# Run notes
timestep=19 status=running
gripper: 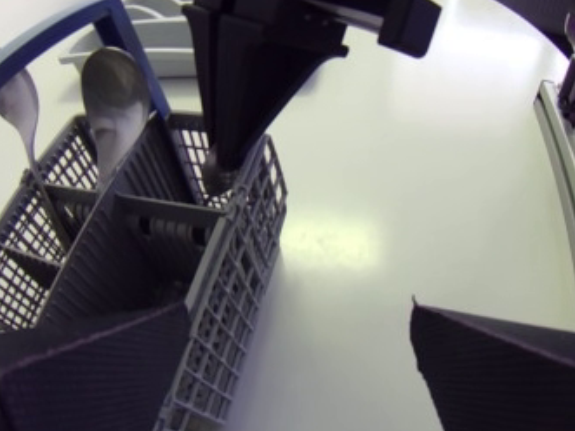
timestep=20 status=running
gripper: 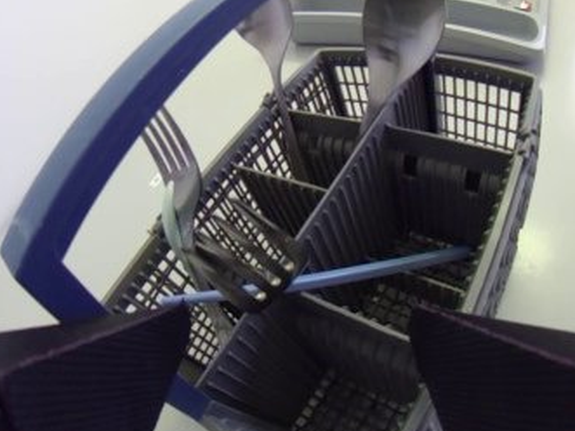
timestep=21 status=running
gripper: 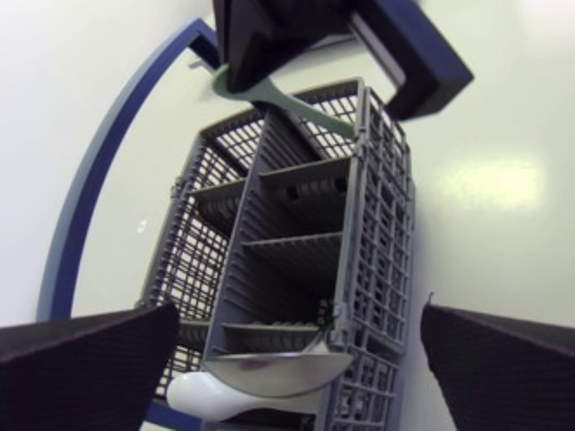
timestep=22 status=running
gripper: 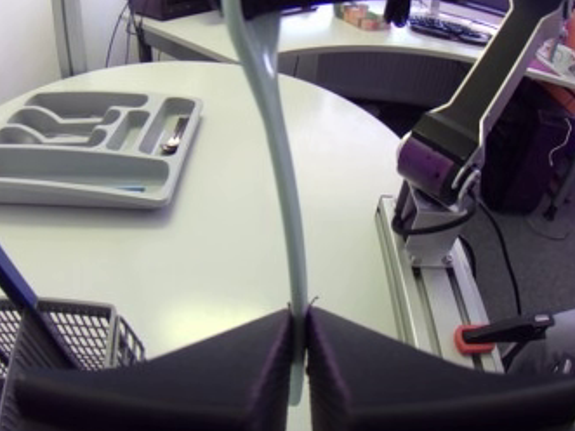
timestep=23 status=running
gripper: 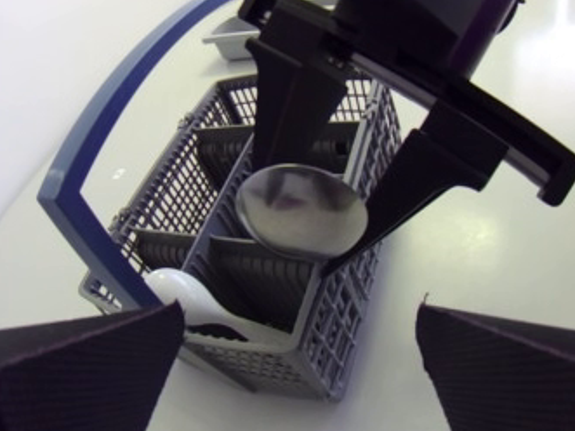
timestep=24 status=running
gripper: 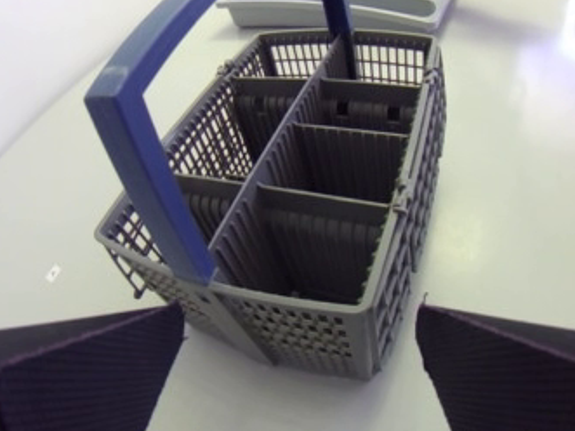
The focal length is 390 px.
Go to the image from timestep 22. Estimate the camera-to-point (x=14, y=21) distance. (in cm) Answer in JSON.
{"answer_cm": 80}
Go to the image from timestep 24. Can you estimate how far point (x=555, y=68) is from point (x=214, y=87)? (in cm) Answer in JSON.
{"answer_cm": 42}
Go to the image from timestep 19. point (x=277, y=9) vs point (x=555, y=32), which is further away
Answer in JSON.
{"answer": "point (x=555, y=32)"}
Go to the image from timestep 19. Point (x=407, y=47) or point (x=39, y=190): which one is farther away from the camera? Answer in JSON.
{"answer": "point (x=39, y=190)"}
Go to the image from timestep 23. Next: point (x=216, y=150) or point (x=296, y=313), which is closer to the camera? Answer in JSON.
{"answer": "point (x=296, y=313)"}
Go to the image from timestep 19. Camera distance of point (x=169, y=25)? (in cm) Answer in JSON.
{"answer_cm": 48}
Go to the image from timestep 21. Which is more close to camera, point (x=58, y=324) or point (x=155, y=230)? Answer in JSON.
{"answer": "point (x=58, y=324)"}
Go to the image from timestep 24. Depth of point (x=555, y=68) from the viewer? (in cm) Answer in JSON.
{"answer_cm": 39}
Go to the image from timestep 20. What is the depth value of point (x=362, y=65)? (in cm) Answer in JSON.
{"answer_cm": 24}
